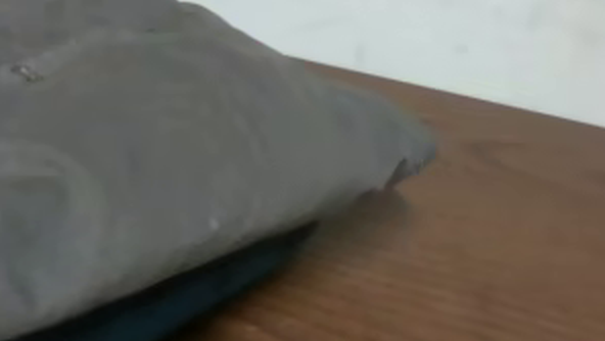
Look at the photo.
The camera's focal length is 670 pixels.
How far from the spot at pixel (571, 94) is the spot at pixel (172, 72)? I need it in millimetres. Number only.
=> 420
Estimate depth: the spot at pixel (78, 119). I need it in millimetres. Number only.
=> 251
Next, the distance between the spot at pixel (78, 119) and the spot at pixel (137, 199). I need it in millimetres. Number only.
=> 42
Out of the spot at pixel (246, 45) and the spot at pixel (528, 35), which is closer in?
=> spot at pixel (246, 45)
